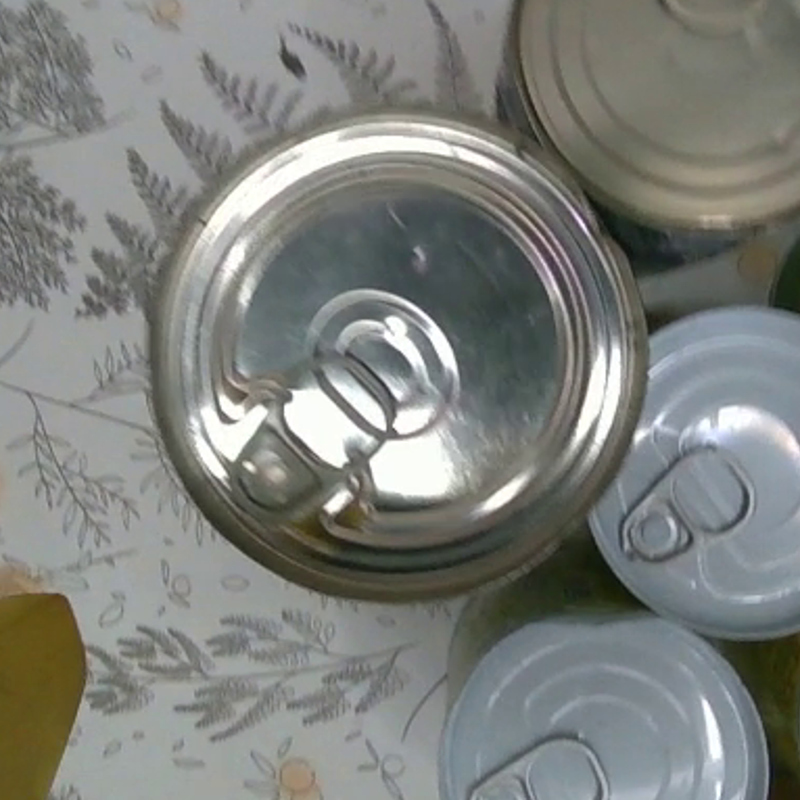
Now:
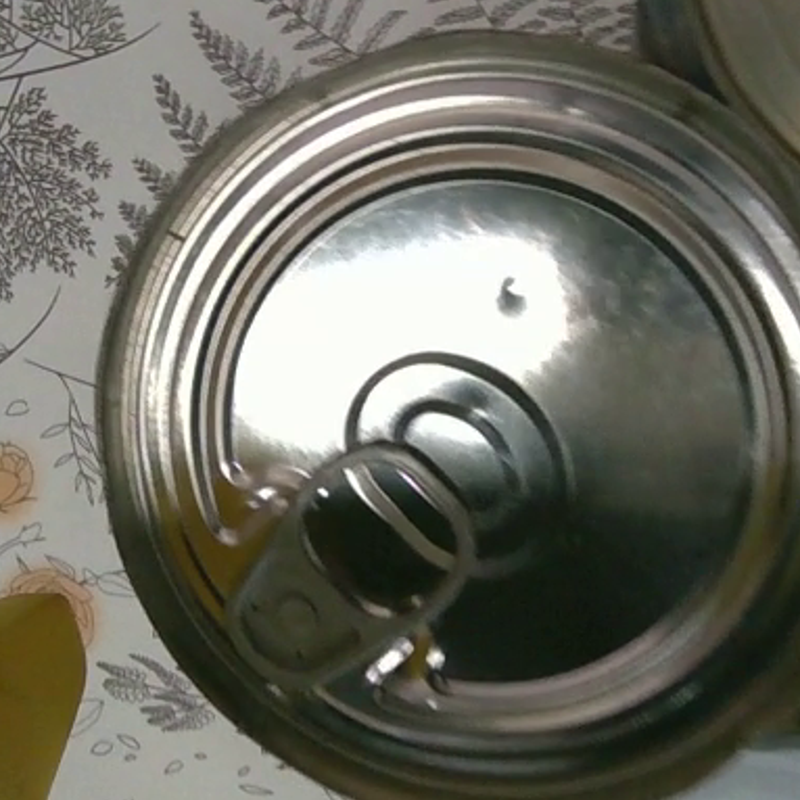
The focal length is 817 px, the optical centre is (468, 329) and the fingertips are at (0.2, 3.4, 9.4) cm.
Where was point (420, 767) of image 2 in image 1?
[358, 577]
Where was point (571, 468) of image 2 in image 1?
[455, 365]
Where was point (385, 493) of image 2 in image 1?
[336, 386]
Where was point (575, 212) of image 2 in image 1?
[455, 205]
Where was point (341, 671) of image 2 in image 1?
[308, 508]
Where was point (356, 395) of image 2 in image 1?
[316, 321]
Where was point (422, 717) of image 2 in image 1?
[361, 540]
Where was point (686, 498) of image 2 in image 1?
[525, 379]
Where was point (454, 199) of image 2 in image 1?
[381, 198]
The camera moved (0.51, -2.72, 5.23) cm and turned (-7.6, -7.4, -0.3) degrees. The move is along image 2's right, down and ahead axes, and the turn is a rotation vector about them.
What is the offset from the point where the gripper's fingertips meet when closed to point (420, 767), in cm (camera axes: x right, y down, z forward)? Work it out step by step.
Same point in image 1: (358, 577)
Lens distortion: small
With the camera's turn undone = (358, 577) rotated by (7.6, 7.4, 0.3) degrees = (465, 461)
Parallax in y = 461 - 767 = -306 px
Pixels from centre = 461 - 329 = 132 px
Depth = (focal length * move down - pixels from centre * move ahead) / parallax = (817 * (-2.72) - 132 * 5.23) / (-306) = (-2222.24 - 690.36) / (-306) = -2912.6 / (-306) = 9.5 cm
Right of the camera = (x - centre x) * depth / focal length = (420 - 468) * 9.5 / 817 = -0.6 cm
Down from the camera = (y - centre y) * depth / focal length = (767 - 329) * 9.5 / 817 = 5.1 cm
From the fingertips = (right, down, depth) - fingertips = (-0.6, 5.1, 9.5) - (0.2, 3.4, 9.4) = (-0.8, 1.7, 0.1) cm
Is that point where the fingertips would close? maybe
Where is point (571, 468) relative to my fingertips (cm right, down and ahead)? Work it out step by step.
Same point in image 1: (455, 365)
Lens distortion: small
With the camera's turn undone = (455, 365) rotated by (7.6, 7.4, 0.3) degrees = (561, 256)
Parallax in y = 256 - 468 = -212 px
Pixels from centre = 256 - 329 = -73 px
Depth = (focal length * move down - pixels from centre * move ahead) / parallax = (817 * (-2.72) - (-73) * 5.23) / (-212) = (-2222.24 - (-381.79)) / (-212) = -1840.45 / (-212) = 8.7 cm
Right of the camera = (x - centre x) * depth / focal length = (571 - 468) * 8.7 / 817 = 1.1 cm
Down from the camera = (y - centre y) * depth / focal length = (468 - 329) * 8.7 / 817 = 1.5 cm
From the fingertips = (right, down, depth) - fingertips = (1.1, 1.5, 8.7) - (0.2, 3.4, 9.4) = (0.9, -1.9, -0.7) cm
Is that point where the fingertips would close? no
